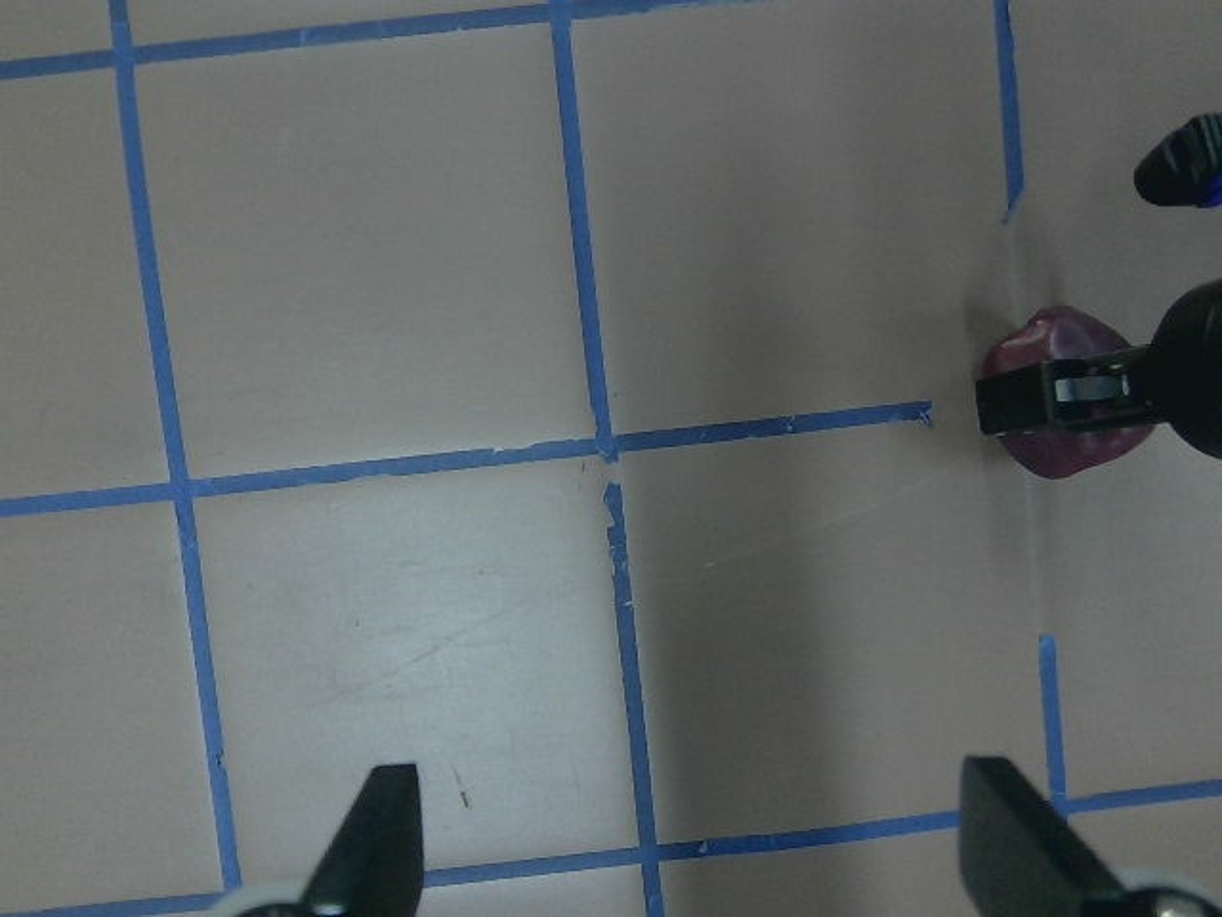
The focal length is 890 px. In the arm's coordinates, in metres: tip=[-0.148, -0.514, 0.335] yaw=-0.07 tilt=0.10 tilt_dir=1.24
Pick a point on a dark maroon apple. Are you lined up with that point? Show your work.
Dark maroon apple: pixel (1058, 333)
Where the gripper would land: (628, 553)
Error right in the image ~ 0.219 m
Error up in the image ~ 0.115 m
Image right, in the arm's axes = (cos(yaw), sin(yaw)) = (cos(-0.07), sin(-0.07)) = (0.998, -0.070)
Image up, in the arm's axes = (-sin(yaw), cos(yaw)) = (0.070, 0.998)
Move = error right * image right + error up * image up = 0.219 * (0.998, -0.070) + 0.115 * (0.070, 0.998) = (0.227, 0.099) m
Target = tip + move = (-0.148, -0.514) + (0.227, 0.099) = (0.079, -0.415) m
Distance to move = sqrt(0.227**2 + 0.099**2) = 0.248 m
Lined up (within 0.02 m)? 0.248 >= 0.02, so no
